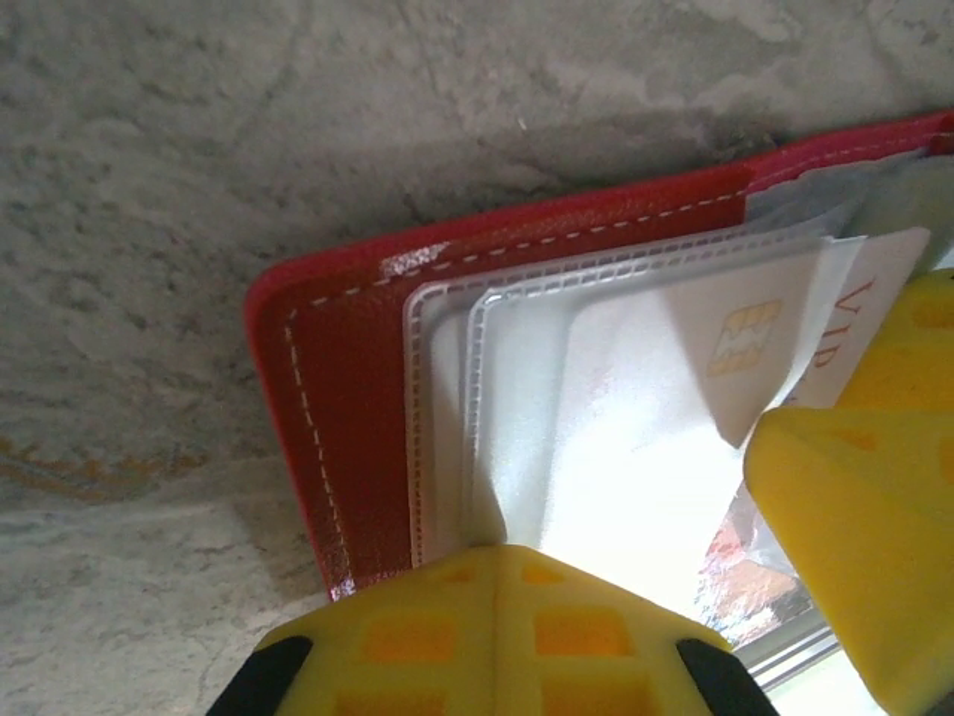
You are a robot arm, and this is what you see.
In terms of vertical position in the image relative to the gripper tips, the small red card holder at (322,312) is further up.
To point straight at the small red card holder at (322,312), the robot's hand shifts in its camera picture up.
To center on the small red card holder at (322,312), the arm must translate left.
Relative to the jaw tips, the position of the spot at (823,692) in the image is lower.
